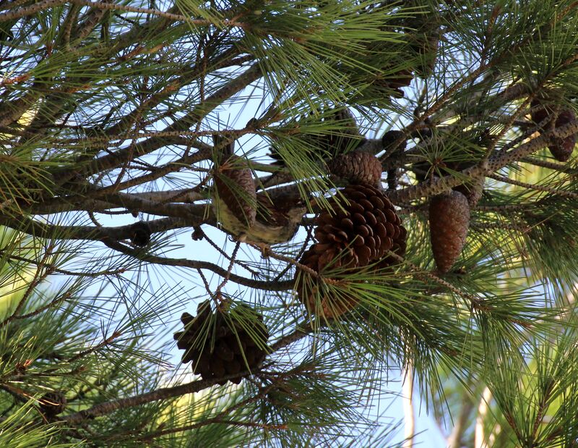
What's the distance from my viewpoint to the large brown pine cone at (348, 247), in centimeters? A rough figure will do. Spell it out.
Ninety-eight centimetres.

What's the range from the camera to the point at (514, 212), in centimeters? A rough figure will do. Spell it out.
One hundred eighteen centimetres.

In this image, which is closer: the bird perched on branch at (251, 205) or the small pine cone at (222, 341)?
The bird perched on branch.

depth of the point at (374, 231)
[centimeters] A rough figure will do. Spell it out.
Ninety-nine centimetres.

